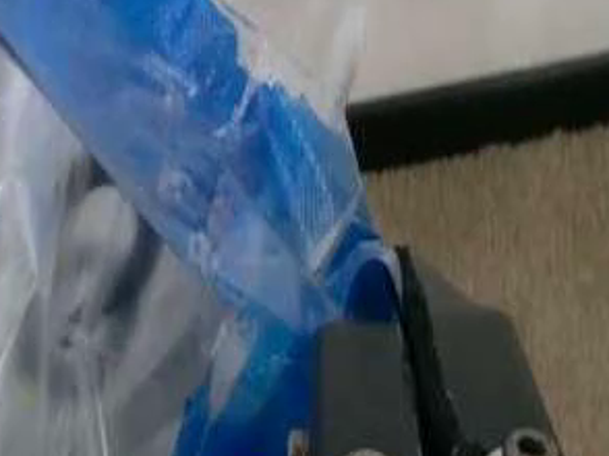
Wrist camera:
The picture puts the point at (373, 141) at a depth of 52.8 cm.
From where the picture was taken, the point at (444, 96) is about 51.1 cm away.
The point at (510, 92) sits 50.9 cm from the camera.
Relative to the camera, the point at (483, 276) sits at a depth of 47.4 cm.
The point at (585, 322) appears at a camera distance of 43.3 cm.
